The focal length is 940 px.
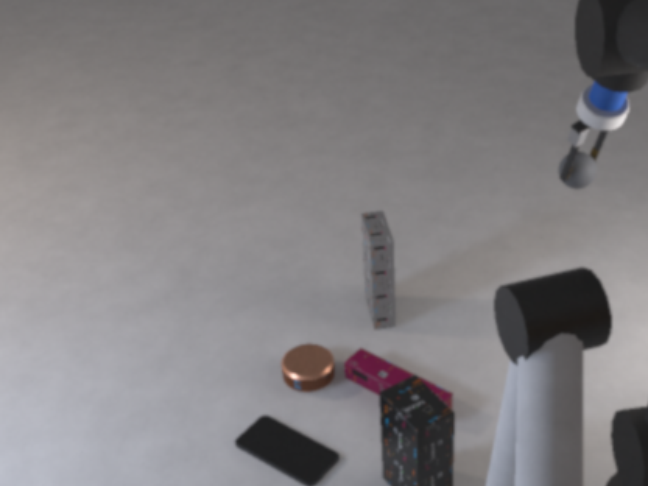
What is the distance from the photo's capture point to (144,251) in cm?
183.1

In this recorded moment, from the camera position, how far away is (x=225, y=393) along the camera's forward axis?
1.497 meters

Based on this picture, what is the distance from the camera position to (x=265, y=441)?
1.395 m

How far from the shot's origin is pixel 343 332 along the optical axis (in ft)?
5.239

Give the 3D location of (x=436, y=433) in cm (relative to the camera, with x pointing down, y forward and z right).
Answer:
(24.6, 119.2, 14.5)

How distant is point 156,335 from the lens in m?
1.624

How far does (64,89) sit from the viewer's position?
2.433 meters

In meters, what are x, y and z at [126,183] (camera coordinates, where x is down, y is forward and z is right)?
(-0.127, 2.043, -0.422)

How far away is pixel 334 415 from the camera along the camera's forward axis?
1440mm

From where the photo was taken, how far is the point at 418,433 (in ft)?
3.839

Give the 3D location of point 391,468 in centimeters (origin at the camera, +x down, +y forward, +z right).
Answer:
(31.3, 128.7, 9.4)

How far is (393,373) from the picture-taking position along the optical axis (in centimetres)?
145.6
